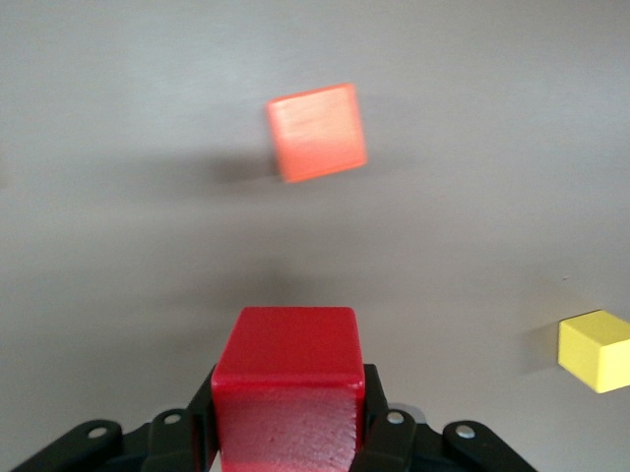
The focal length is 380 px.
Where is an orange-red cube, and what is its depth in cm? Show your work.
Pixel: (317, 131)
Edges: (272, 143), (361, 124)
Size in the image = sqrt((361 - 272)^2 + (143 - 124)^2) = 91 px
Actual size: about 5.7 cm
Depth = focal length * actual size / size in the image = 380 * 5.7 / 91 = 23.8 cm
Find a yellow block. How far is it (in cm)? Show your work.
Pixel: (597, 350)
Edges: (593, 312), (593, 389)
Size in the image = 389 - 312 = 77 px
Actual size: about 7.1 cm
Depth = focal length * actual size / size in the image = 380 * 7.1 / 77 = 35.0 cm
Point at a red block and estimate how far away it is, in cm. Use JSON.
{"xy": [288, 379], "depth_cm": 12.3}
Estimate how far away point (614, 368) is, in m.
0.329
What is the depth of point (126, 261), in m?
0.276
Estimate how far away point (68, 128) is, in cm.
24.5
